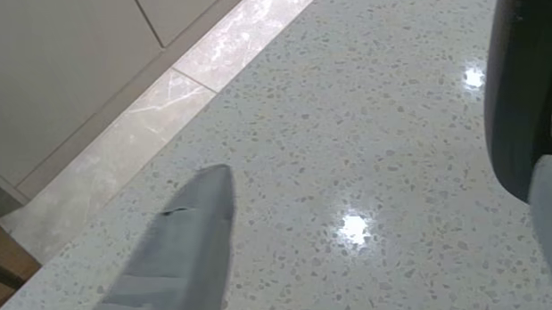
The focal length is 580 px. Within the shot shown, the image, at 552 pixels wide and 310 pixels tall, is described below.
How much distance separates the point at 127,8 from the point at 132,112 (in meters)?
0.281

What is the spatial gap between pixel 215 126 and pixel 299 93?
0.177 feet

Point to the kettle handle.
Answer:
(527, 46)

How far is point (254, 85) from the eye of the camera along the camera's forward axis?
1.200ft

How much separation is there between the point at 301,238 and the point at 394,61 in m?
0.127

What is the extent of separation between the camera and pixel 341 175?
311 millimetres

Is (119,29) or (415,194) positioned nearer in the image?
(415,194)

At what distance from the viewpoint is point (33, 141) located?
149.2 centimetres

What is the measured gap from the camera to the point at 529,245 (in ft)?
0.858

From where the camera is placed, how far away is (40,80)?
56.60 inches

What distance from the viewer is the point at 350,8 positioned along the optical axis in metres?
0.385

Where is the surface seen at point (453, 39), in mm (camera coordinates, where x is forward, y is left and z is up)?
(347, -107, 69)

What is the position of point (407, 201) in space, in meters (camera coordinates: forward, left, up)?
(0.291, -0.068, -0.024)

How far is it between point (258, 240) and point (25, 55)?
1248 mm

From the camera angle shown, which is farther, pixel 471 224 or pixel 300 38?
pixel 300 38

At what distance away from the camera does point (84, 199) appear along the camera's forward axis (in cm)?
151.7

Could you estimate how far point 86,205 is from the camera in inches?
59.01
